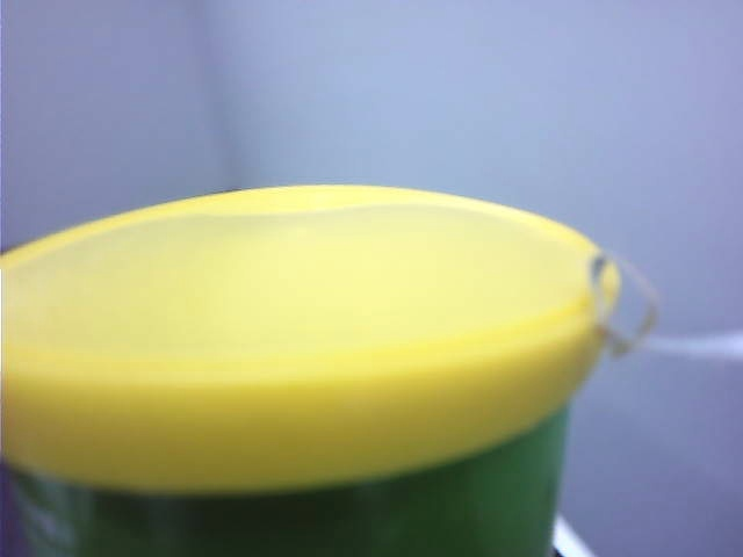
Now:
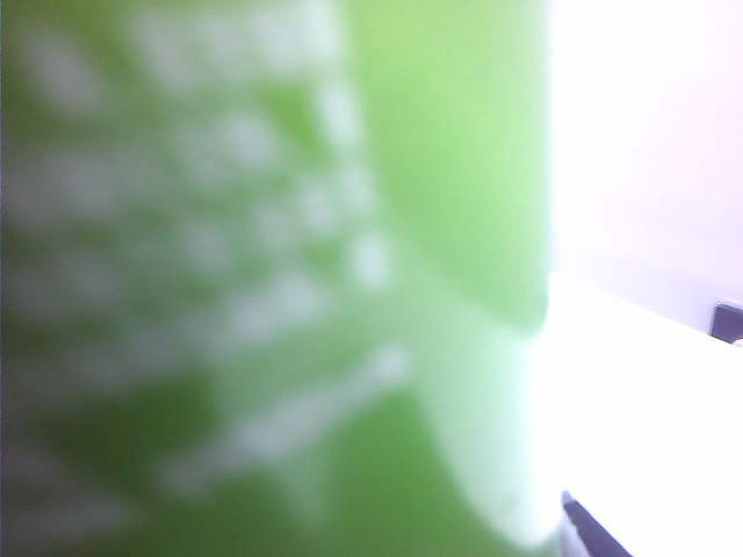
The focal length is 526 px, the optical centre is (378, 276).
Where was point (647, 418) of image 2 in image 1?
out of view
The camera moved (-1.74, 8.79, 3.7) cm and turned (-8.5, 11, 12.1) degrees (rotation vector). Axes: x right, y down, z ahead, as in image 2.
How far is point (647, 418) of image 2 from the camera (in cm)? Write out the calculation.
In image 1: out of view, so can't triangulate
Estimated depth ~ 22.3 cm
